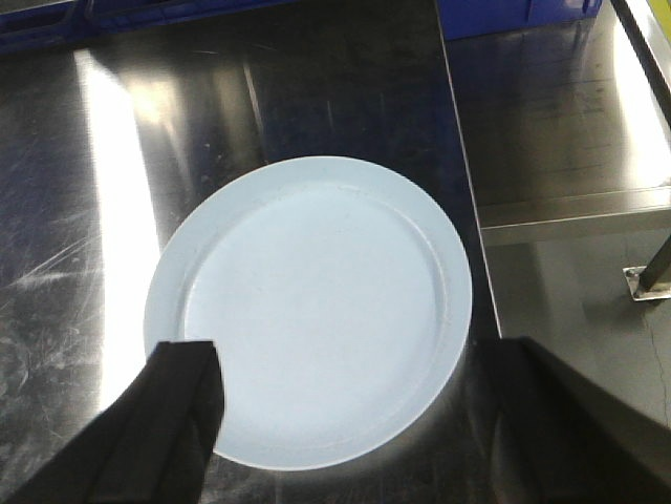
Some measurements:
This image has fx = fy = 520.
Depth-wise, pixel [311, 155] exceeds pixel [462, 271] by 8.1 centimetres.
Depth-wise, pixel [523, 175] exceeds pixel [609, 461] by 74.8 centimetres.
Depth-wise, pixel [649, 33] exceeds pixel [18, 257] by 52.0 centimetres.
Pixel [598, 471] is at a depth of 7.4 centimetres.
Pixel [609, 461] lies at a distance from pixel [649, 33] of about 100.8 centimetres.
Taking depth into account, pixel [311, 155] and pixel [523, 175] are 55.3 centimetres apart.
